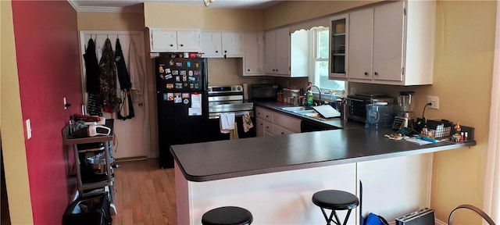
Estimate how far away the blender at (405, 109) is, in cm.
320.1
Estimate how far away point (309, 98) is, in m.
4.883
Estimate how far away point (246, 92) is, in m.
6.047
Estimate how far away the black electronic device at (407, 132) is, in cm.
297.9
